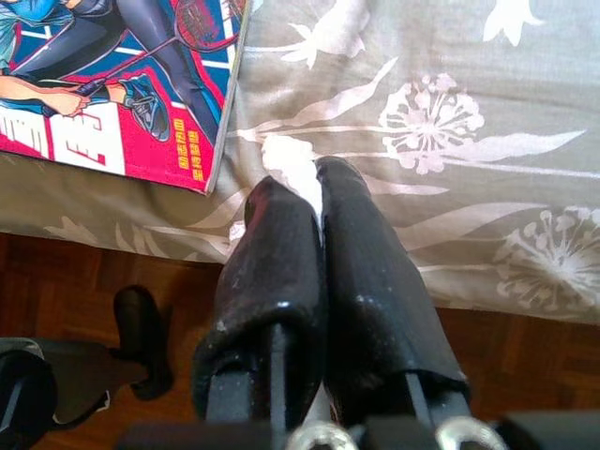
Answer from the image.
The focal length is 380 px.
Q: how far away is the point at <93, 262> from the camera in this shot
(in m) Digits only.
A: 0.706
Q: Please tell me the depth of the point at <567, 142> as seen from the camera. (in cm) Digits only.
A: 22.5
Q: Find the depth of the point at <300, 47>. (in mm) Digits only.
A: 226
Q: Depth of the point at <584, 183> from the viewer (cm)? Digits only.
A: 22.8
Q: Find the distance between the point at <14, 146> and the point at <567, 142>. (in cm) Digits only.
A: 33.2
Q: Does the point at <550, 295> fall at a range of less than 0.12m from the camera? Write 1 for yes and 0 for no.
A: 0
